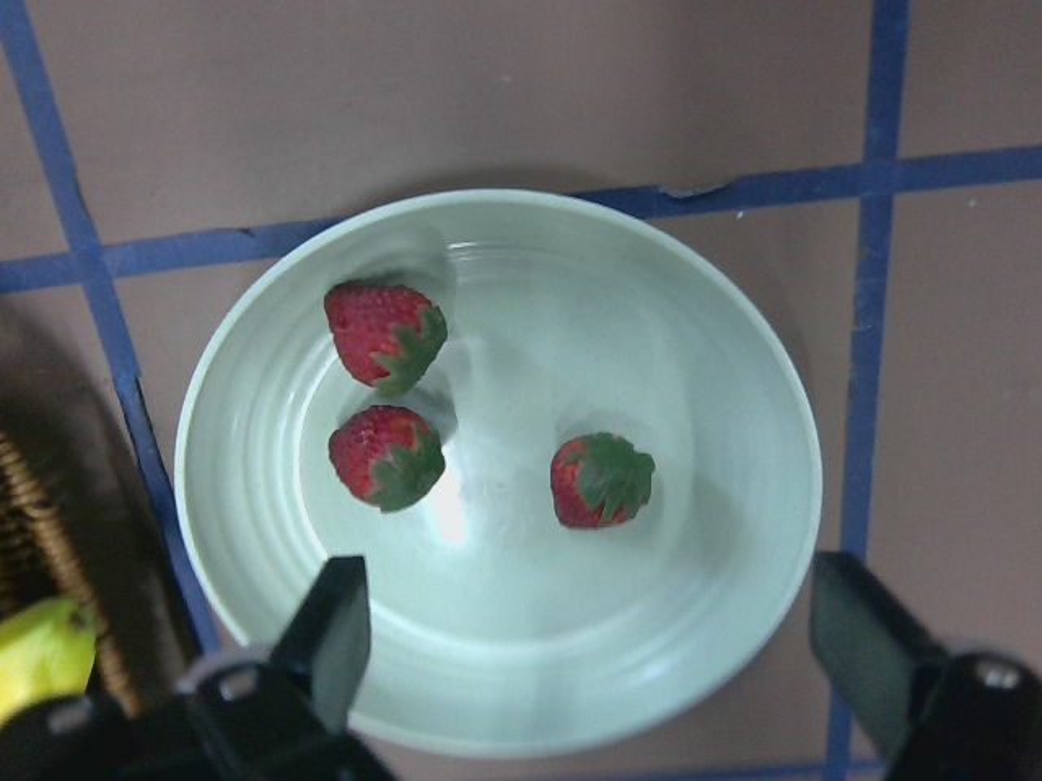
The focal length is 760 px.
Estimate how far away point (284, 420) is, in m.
0.240
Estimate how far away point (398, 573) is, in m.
0.264
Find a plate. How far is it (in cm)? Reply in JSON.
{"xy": [533, 638], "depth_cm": 27.3}
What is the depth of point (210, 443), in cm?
23.2
